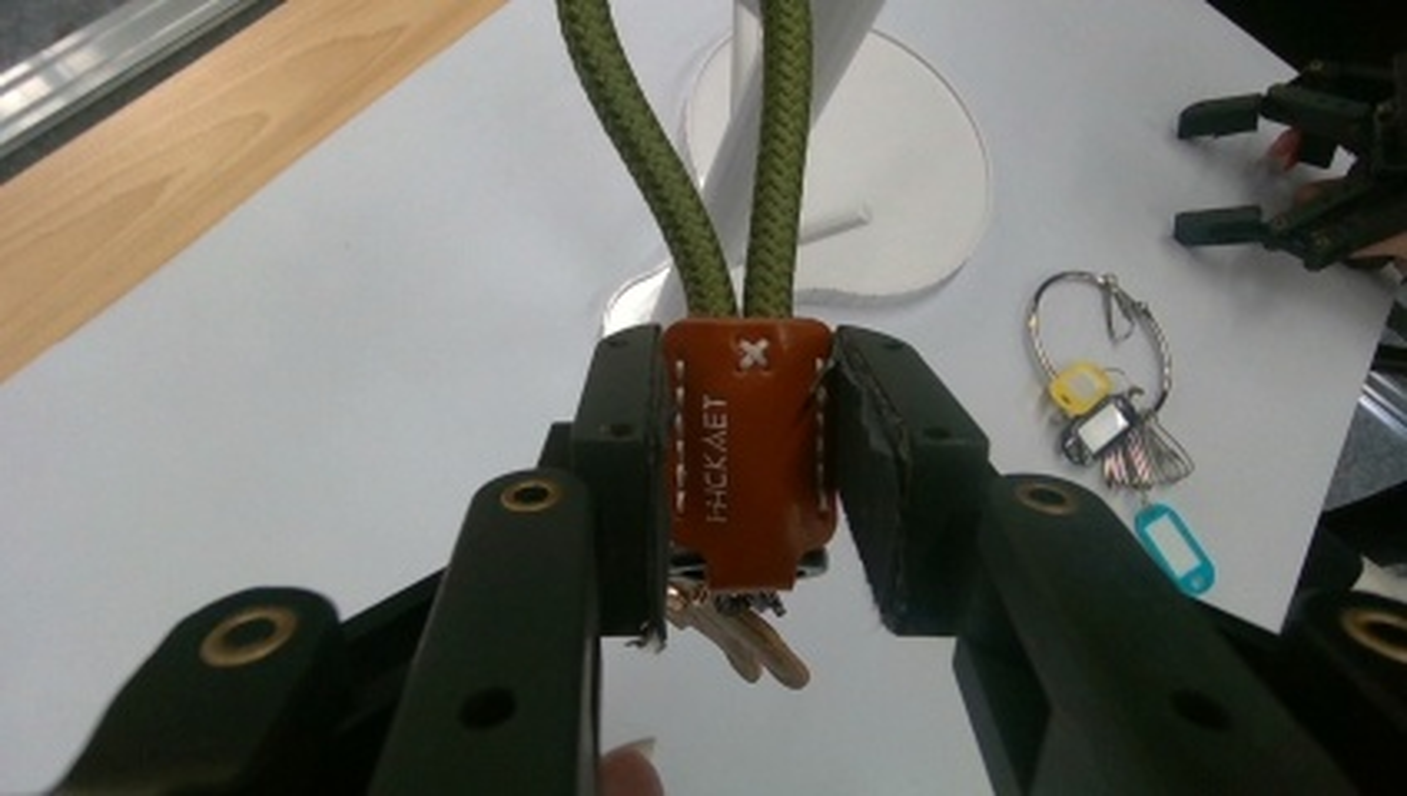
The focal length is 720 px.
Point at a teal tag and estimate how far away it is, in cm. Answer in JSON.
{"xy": [1169, 542], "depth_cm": 35.7}
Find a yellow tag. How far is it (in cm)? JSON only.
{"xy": [1083, 386], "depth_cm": 36.6}
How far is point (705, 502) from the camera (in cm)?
10.1
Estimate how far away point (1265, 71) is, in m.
0.49
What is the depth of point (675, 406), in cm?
9.9
